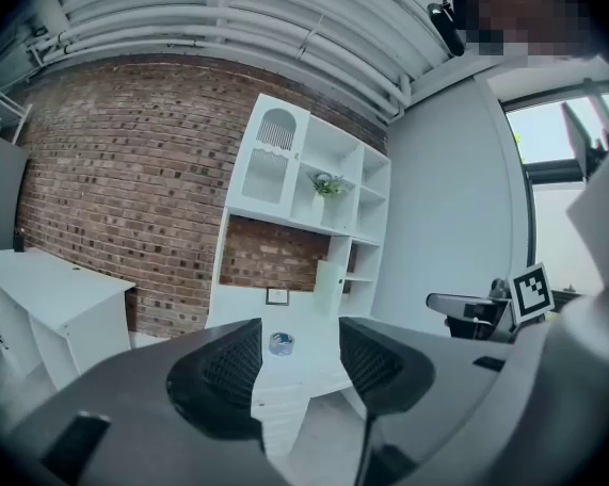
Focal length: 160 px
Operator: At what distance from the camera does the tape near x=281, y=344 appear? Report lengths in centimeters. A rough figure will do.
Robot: 52
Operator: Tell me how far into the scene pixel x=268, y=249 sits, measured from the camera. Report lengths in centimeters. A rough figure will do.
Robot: 111
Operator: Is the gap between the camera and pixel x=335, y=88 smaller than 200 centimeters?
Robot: Yes.
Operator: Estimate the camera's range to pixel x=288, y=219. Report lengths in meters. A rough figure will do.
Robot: 0.80
